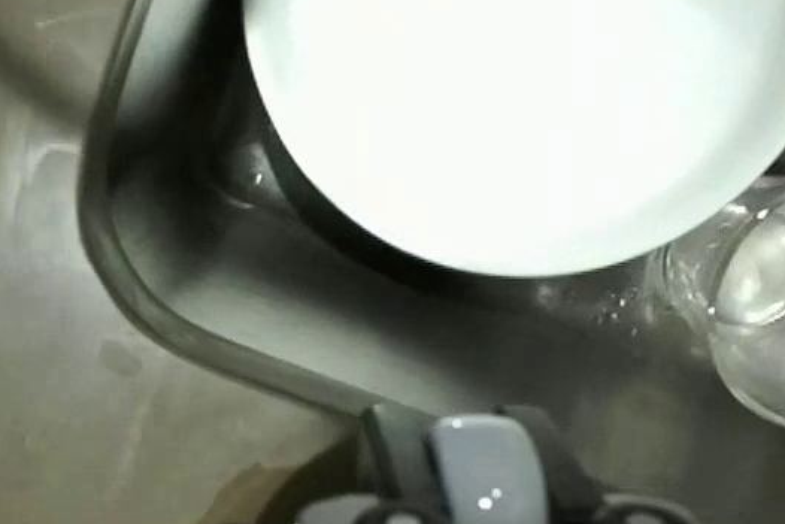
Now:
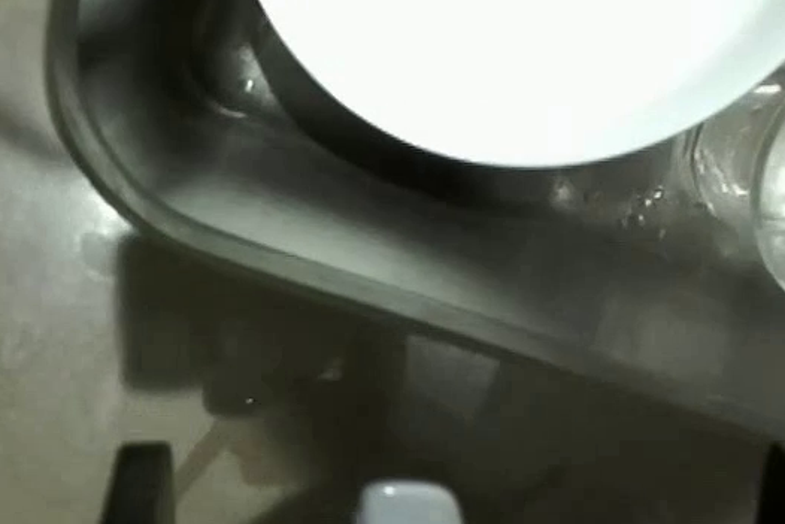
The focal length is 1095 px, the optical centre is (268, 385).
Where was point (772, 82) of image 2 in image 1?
[740, 203]
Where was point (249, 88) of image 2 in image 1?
[259, 181]
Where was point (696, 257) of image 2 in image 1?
[665, 356]
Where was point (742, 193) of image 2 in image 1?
[704, 303]
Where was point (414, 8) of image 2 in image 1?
[409, 129]
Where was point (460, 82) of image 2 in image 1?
[448, 197]
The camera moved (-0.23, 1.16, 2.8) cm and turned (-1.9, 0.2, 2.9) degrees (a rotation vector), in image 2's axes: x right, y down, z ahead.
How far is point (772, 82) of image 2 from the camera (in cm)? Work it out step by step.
Same point in image 1: (740, 203)
Lens distortion: small
Corrected for the turn = (740, 203) rotated by (1.9, -0.2, -2.9) degrees = (728, 142)
Parallax in y = 142 - 82 = 60 px
Pixels from centre = 142 - 385 = -243 px
Depth = (focal length * move down - pixels from centre * move ahead) / parallax = (1095 * 1.16 - (-243) * 2.8) / 60 = (1270.2 - (-680.4)) / 60 = 1950.6 / 60 = 32.5 cm
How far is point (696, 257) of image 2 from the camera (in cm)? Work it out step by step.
Same point in image 1: (665, 356)
Lens distortion: small
Corrected for the turn = (665, 356) rotated by (1.9, -0.2, -2.9) degrees = (658, 300)
Parallax in y = 300 - 257 = 43 px
Pixels from centre = 300 - 385 = -85 px
Depth = (focal length * move down - pixels from centre * move ahead) / parallax = (1095 * 1.16 - (-85) * 2.8) / 43 = (1270.2 - (-238)) / 43 = 1508.2 / 43 = 35.1 cm
